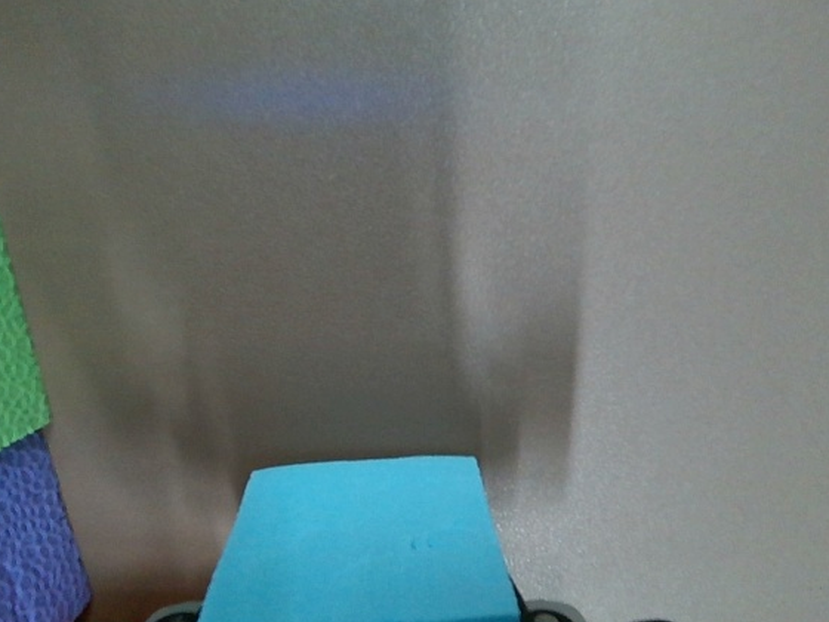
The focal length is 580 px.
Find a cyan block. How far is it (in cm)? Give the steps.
Position in the image: (361, 590)
Endpoints: (212, 582), (509, 582)
Span in the image = 509 − 212 = 297 px
Physical span ≈ 5.9 cm
Distance from the camera = focal length × physical span / span in the image = 580 × 5.9 / 297 = 11.5 cm
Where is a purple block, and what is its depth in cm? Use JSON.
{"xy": [9, 575], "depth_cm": 14.5}
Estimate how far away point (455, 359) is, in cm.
15.4
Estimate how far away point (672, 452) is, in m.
0.160
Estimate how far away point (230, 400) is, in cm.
15.8
